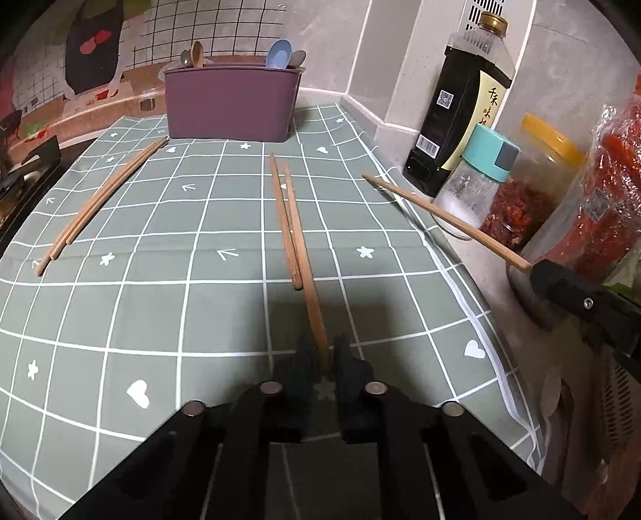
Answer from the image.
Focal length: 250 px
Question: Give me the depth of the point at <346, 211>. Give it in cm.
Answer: Approximately 22.8 centimetres.

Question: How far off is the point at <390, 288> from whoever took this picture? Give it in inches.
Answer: The depth is 6.7 inches.

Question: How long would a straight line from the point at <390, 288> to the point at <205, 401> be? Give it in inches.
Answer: roughly 5.3 inches

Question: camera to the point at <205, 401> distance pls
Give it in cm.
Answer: Estimated at 10.0 centimetres.

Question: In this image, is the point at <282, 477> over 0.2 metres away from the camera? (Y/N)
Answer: N.

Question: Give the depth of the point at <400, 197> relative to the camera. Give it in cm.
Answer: About 24.8 centimetres from the camera.

